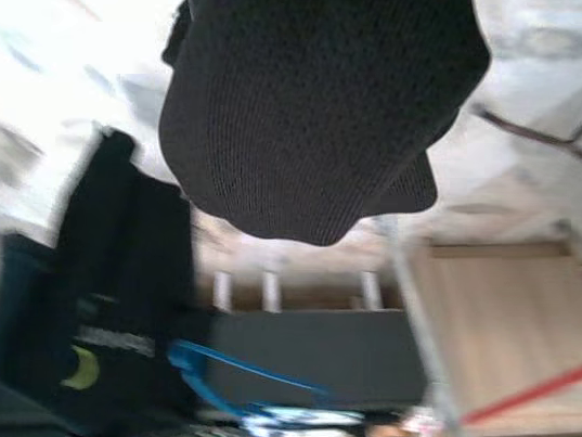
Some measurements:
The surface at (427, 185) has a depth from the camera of 0.117 m.
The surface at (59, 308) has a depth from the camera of 0.642 m.
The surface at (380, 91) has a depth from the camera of 0.077 m.
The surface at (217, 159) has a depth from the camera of 0.094 m.
